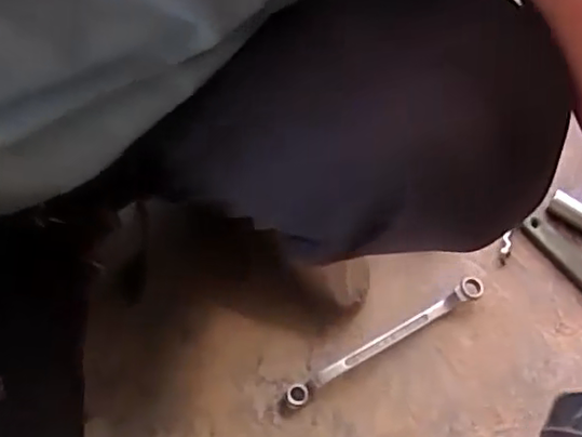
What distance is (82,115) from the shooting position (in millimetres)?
326

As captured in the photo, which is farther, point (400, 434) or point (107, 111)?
point (400, 434)

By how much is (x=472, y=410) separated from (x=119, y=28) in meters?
0.497

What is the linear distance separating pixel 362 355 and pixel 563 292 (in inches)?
8.99

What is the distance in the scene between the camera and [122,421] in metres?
0.620

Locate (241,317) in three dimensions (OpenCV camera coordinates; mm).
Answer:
(-48, 97, 666)

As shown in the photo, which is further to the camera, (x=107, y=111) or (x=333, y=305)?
(x=333, y=305)

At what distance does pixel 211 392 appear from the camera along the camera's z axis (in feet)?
2.090

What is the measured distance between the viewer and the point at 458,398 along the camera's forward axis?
631 millimetres

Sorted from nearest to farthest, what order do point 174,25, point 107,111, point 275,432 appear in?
point 174,25, point 107,111, point 275,432

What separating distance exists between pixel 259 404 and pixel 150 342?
12.0cm

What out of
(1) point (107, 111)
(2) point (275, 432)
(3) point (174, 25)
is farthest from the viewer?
(2) point (275, 432)

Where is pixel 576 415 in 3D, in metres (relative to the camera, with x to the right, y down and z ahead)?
(0.099, 0.069, 0.231)

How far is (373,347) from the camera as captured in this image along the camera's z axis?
64.0cm

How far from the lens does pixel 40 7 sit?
0.248m

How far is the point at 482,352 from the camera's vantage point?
0.650m

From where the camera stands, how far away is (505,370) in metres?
0.639

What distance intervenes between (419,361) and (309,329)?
11.2 cm

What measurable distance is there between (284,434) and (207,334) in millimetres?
120

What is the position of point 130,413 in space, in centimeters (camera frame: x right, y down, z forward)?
(-14.6, 17.8, 62.4)

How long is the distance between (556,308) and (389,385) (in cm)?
19.6

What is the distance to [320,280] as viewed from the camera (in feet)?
2.100
